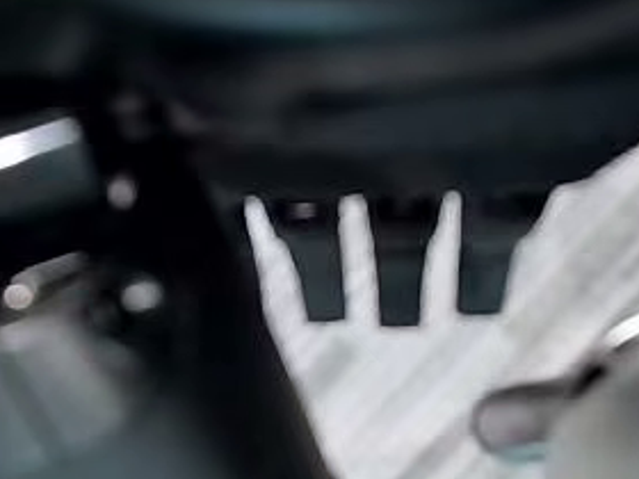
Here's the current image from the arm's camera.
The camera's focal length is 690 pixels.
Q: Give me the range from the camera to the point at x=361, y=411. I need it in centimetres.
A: 58.6 centimetres
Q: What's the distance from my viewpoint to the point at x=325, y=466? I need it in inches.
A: 3.3 inches
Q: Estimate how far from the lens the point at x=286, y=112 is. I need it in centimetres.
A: 6.1 centimetres
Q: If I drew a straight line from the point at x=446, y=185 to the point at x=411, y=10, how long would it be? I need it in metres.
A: 0.028 metres
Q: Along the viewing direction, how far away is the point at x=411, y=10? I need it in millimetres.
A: 52 millimetres
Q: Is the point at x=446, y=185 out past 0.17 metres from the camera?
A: no
